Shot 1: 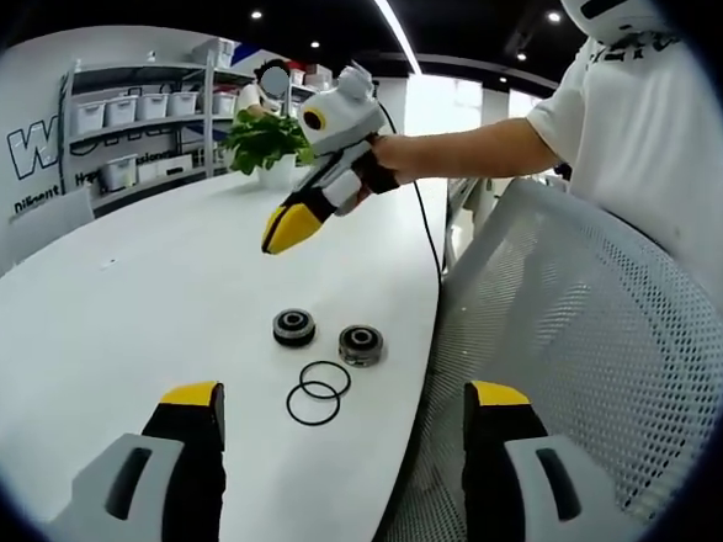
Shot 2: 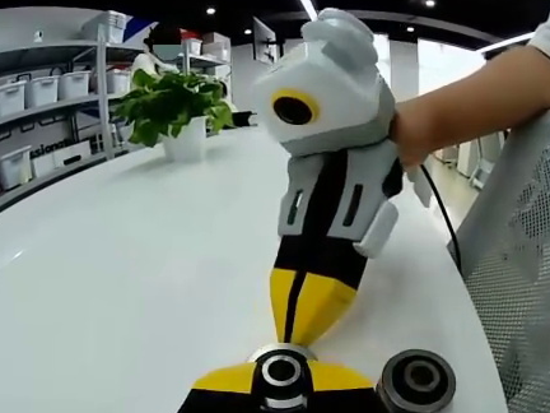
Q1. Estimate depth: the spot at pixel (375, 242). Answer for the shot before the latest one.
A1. About 49 cm

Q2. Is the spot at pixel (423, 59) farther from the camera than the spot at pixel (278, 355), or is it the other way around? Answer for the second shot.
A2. The spot at pixel (423, 59)

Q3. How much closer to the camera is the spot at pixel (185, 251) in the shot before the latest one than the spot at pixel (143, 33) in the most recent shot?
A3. 241 cm

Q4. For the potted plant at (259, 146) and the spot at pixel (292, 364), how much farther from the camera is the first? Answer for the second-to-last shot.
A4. About 54 cm

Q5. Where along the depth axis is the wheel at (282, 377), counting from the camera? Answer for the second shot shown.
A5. About 11 cm

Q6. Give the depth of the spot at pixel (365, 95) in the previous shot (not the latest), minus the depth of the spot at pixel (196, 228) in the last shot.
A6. -11 cm

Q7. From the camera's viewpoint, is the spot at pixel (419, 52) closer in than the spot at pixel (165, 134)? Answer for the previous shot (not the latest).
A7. No

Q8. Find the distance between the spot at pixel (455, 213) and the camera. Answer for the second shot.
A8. About 216 cm

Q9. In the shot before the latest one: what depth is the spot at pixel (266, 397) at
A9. About 19 cm

